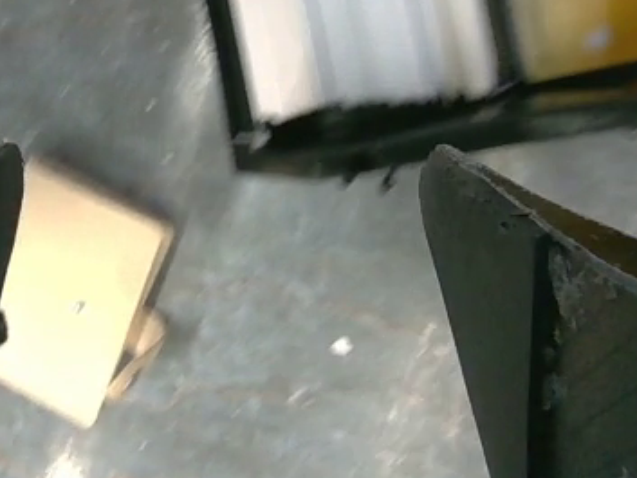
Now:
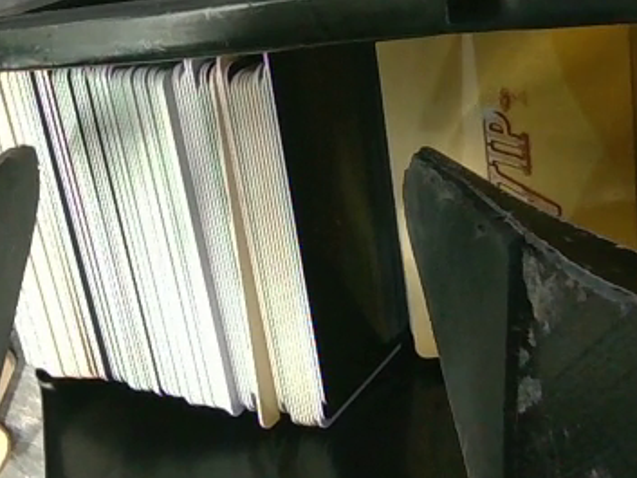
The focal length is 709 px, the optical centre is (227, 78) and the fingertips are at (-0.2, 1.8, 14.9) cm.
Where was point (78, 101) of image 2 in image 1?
out of view
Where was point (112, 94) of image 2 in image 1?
out of view
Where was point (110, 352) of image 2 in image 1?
[335, 71]
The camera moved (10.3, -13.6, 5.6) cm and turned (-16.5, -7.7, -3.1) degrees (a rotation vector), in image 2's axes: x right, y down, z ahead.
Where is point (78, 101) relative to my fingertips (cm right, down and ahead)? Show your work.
Same point in image 1: out of view, so can't triangulate
Estimated depth ≈ 15.7 cm
Right of the camera = (x - centre x) * depth / focal length = (78 - 227) * 15.7 / 709 = -3.3 cm
Down from the camera = (y - centre y) * depth / focal length = (101 - 78) * 15.7 / 709 = 0.5 cm
From the fingertips = (right, down, depth) - fingertips = (-3.3, 0.5, 15.7) - (-0.2, 1.8, 14.9) = (-3.1, -1.3, 0.8) cm
Between the fingers? maybe
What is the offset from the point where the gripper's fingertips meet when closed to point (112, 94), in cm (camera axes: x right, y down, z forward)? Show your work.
Same point in image 1: out of view, so can't triangulate
Estimated depth ≈ 15.3 cm
Right of the camera = (x - centre x) * depth / focal length = (112 - 227) * 15.3 / 709 = -2.5 cm
Down from the camera = (y - centre y) * depth / focal length = (94 - 78) * 15.3 / 709 = 0.3 cm
From the fingertips = (right, down, depth) - fingertips = (-2.5, 0.3, 15.3) - (-0.2, 1.8, 14.9) = (-2.3, -1.5, 0.4) cm
Between the fingers? maybe
